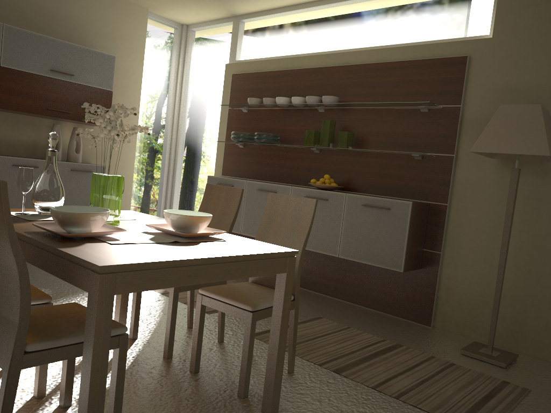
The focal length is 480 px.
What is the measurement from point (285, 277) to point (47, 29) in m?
4.37

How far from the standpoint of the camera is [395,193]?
13.9ft

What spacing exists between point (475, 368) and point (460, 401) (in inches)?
24.4

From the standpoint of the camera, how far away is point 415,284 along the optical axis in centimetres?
410

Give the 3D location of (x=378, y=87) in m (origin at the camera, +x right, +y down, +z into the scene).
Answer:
(0.94, -1.09, 4.37)

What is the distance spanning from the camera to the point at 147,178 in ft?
20.8

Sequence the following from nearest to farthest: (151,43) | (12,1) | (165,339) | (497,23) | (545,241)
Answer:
1. (165,339)
2. (545,241)
3. (497,23)
4. (12,1)
5. (151,43)

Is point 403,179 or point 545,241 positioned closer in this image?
point 545,241

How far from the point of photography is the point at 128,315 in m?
3.45

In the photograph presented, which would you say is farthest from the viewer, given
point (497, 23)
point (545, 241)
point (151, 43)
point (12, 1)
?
point (151, 43)

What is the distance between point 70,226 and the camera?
189 centimetres

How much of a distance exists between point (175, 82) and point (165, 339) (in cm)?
450

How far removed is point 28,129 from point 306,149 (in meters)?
2.94

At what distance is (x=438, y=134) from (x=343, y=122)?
0.96m

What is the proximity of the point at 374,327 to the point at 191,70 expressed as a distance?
4.25 meters

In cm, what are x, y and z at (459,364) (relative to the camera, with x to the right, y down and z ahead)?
(124, 106, 320)

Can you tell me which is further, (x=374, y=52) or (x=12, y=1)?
(x=12, y=1)

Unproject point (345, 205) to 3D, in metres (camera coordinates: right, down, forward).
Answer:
(0.61, -0.01, 4.17)

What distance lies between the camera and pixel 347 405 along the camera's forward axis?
96.2 inches

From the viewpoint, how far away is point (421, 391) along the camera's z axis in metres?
2.71

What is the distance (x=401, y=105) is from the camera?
4083mm

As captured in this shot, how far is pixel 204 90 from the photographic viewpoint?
244 inches
